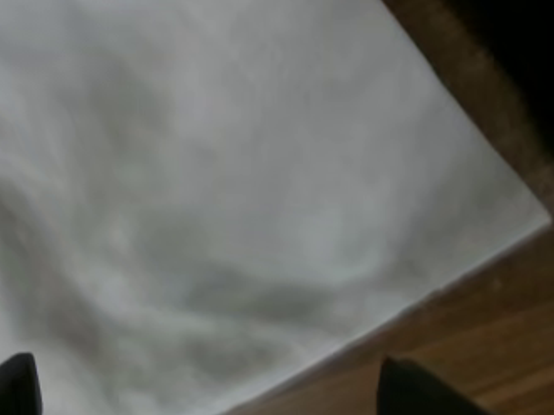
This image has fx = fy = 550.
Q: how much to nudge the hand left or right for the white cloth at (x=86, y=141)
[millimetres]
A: Left by 27 mm
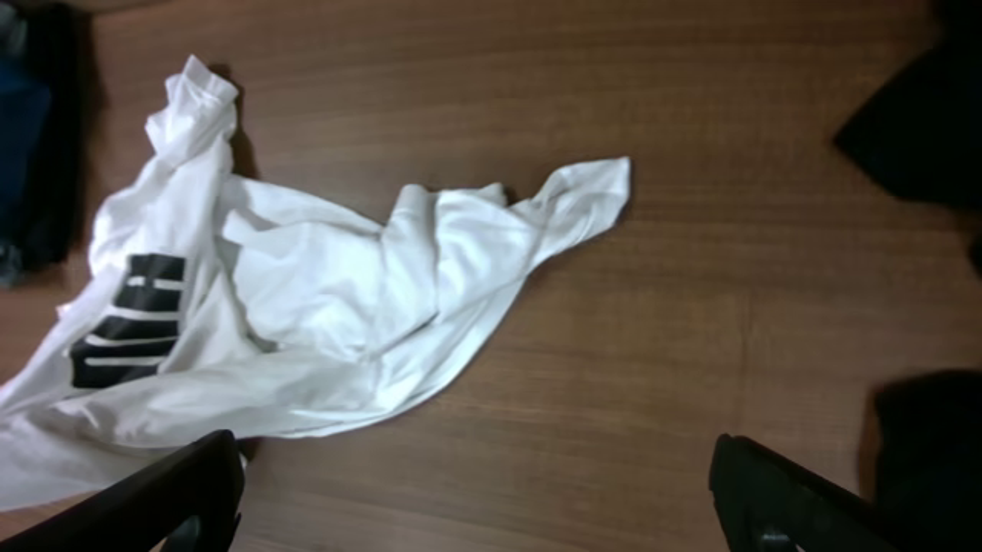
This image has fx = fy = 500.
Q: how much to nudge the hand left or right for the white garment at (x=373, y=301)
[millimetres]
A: Left by 89 mm
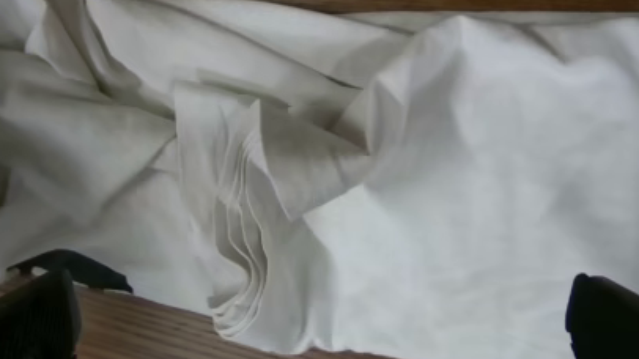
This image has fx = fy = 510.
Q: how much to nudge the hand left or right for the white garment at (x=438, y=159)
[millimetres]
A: Right by 43 mm
